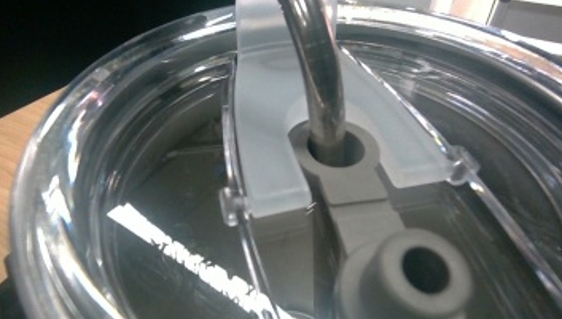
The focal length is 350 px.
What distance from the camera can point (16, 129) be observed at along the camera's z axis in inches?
17.25

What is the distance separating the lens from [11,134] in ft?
1.413

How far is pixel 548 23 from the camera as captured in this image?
147.4 cm

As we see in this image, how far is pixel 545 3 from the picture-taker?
1.455 meters

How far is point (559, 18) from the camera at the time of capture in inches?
57.04

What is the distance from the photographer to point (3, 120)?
1.495 ft

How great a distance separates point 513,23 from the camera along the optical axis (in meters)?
1.524

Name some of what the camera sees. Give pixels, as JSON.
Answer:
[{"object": "tumbler", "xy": [322, 217]}, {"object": "metal straw", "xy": [314, 66]}]

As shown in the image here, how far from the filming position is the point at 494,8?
1527 millimetres
